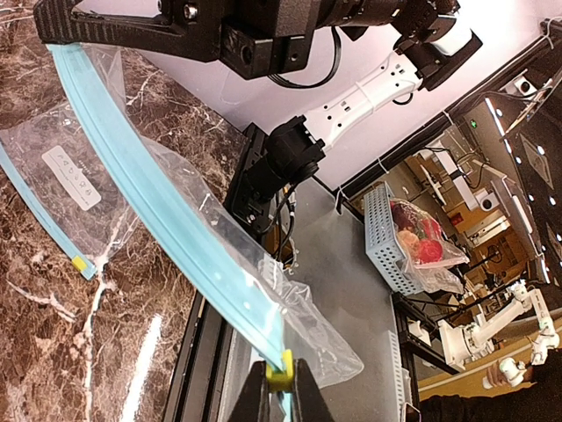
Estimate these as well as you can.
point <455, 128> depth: 0.601 m.
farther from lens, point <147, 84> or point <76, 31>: Point <147, 84>.
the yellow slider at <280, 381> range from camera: 0.080 m.
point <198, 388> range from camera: 0.265 m.
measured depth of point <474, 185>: 0.633 m.
